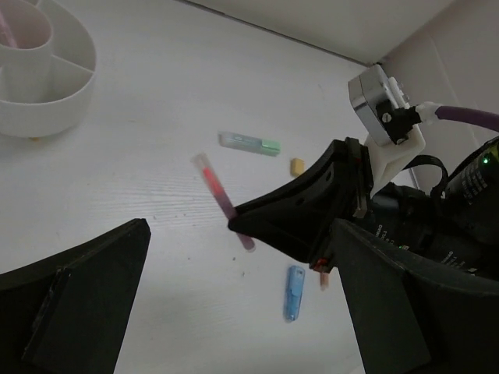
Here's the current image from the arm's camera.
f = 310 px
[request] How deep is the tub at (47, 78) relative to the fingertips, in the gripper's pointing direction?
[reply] 228 millimeters.
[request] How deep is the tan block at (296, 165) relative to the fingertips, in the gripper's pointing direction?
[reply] 321 millimeters.
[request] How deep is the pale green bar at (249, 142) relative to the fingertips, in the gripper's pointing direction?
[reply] 323 millimeters.
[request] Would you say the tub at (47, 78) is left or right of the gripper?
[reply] Left.
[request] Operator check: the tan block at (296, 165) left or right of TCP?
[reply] Right.
